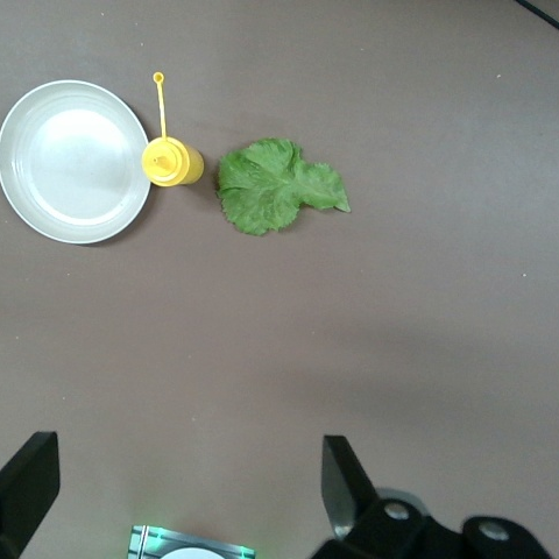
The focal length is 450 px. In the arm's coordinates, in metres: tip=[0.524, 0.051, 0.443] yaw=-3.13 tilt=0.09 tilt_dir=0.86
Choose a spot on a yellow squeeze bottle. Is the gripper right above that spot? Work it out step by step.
Yellow squeeze bottle: at (170, 162)
Going straight down, the gripper lands at: (233, 263)
Gap right in the image ≈ -0.054 m
Gap up in the image ≈ 0.121 m
Image right, in the arm's axes = (cos(yaw), sin(yaw)) = (cos(-3.13), sin(-3.13)) = (-1.000, -0.012)
Image up, in the arm's axes = (-sin(yaw), cos(yaw)) = (0.012, -1.000)
Move = gap right × image right + gap up × image up = -0.054 × (-1.000, -0.012) + 0.121 × (0.012, -1.000) = (0.055, -0.120) m
New position = tip + move = (0.524, 0.051) + (0.055, -0.120) = (0.579, -0.069) m
Distance to move = √(0.055² + (-0.120)²) = 0.132 m
Lined up (within 0.02 m)? 0.132 ≥ 0.02, so no
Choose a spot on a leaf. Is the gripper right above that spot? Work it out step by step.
Leaf: at (266, 179)
Going straight down, the gripper lands at: (233, 263)
Gap right in the image ≈ 0.042 m
Gap up in the image ≈ 0.108 m
Image right, in the arm's axes = (cos(yaw), sin(yaw)) = (cos(-3.13), sin(-3.13)) = (-1.000, -0.012)
Image up, in the arm's axes = (-sin(yaw), cos(yaw)) = (0.012, -1.000)
Move = gap right × image right + gap up × image up = 0.042 × (-1.000, -0.012) + 0.108 × (0.012, -1.000) = (-0.041, -0.109) m
New position = tip + move = (0.524, 0.051) + (-0.041, -0.109) = (0.483, -0.058) m
Distance to move = √((-0.041)² + (-0.109)²) = 0.116 m
Lined up (within 0.02 m)? 0.116 ≥ 0.02, so no
